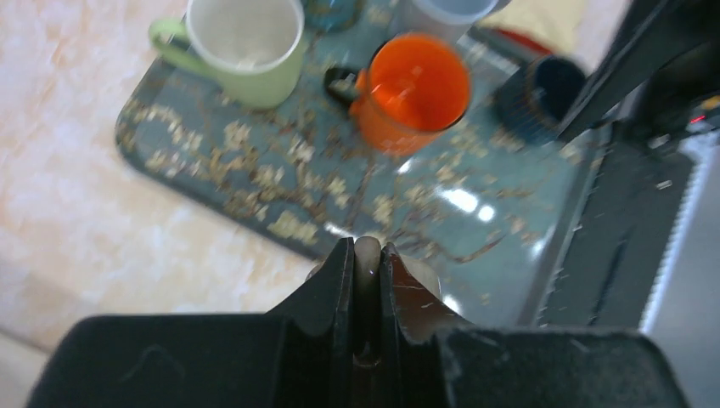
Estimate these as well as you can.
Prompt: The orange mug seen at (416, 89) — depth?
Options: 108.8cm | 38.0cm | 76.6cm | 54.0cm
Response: 38.0cm

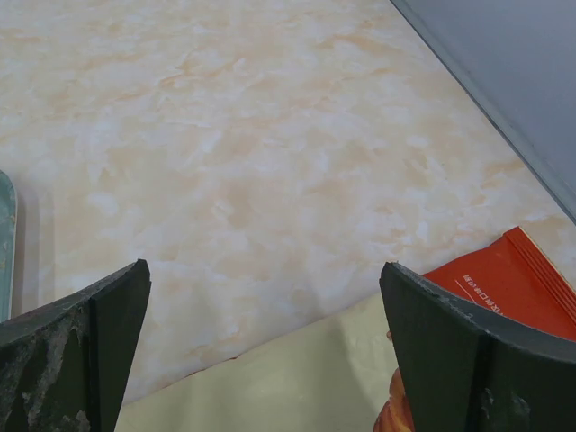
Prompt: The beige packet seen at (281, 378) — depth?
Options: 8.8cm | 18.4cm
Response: 18.4cm

